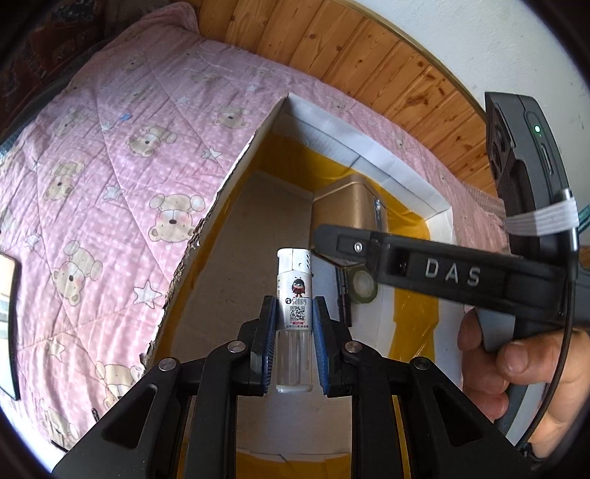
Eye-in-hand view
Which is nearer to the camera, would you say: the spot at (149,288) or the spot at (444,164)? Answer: spot at (149,288)
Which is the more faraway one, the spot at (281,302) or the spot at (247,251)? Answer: spot at (247,251)
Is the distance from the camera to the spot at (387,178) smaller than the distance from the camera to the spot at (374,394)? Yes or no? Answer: No
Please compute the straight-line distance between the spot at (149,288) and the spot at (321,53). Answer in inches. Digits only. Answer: 21.9
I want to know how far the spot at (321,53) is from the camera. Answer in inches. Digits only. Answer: 15.1
